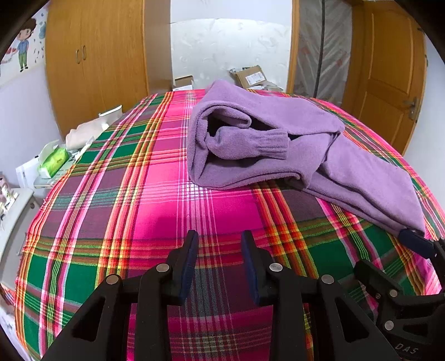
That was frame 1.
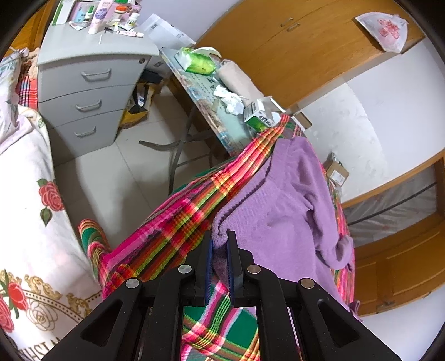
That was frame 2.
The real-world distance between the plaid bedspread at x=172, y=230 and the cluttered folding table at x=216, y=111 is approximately 17.3 in.
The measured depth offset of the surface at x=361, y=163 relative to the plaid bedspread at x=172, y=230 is 39.6 in.
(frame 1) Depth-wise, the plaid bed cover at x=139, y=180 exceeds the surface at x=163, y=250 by 2.4 in.
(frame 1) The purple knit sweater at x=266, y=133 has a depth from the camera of 6.6 in.
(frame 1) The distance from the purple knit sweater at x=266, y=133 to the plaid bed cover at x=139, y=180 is 6.1 in.
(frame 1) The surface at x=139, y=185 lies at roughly 7.2 in from the camera.
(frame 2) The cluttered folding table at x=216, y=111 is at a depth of 18.6 in.
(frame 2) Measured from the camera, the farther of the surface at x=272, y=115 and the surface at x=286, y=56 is the surface at x=286, y=56.
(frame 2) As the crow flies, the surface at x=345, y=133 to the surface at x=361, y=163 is 11.6 in.
